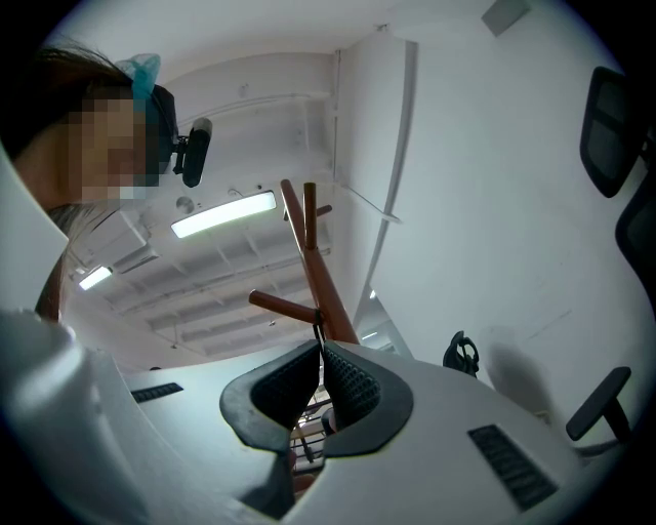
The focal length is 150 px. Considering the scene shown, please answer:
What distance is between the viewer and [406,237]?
41.19 inches

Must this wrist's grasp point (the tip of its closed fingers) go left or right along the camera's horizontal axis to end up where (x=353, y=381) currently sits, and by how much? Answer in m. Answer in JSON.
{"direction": "right", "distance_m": 0.021}

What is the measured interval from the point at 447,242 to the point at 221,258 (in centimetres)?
278.7

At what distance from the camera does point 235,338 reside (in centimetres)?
395.3

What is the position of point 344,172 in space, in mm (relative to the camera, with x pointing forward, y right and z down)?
(1480, 171, -933)

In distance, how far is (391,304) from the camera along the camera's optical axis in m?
1.479

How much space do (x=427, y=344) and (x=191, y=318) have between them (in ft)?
14.610

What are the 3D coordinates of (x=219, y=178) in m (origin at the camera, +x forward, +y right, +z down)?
(1.402, -1.215, -0.932)

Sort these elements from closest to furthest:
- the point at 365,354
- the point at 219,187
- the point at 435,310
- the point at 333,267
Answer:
1. the point at 365,354
2. the point at 435,310
3. the point at 219,187
4. the point at 333,267

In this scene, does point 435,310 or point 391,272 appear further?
point 391,272

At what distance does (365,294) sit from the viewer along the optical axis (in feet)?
6.829

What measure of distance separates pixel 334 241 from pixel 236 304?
99.86 inches

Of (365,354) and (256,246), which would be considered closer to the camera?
(365,354)

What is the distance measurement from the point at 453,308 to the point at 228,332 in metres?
4.763

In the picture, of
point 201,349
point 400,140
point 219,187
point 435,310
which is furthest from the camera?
point 201,349

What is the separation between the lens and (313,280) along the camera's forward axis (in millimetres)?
157

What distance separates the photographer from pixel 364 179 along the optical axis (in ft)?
4.039

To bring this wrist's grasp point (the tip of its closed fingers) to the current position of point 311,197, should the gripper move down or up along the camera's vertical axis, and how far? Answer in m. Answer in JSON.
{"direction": "up", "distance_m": 0.123}

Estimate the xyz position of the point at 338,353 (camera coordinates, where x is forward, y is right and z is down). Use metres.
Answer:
(0.085, 0.006, 0.055)

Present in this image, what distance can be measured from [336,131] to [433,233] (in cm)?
136.4

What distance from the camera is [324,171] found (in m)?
1.704

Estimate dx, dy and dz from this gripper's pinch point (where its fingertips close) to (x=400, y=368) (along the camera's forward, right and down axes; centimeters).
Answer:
(-4.1, 4.3, 0.1)

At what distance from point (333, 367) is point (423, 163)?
40.43 inches

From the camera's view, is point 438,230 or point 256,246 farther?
point 256,246

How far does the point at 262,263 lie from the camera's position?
240.2 cm

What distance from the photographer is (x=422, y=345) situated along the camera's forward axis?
1.112m

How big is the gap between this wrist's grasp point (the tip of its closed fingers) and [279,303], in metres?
0.061
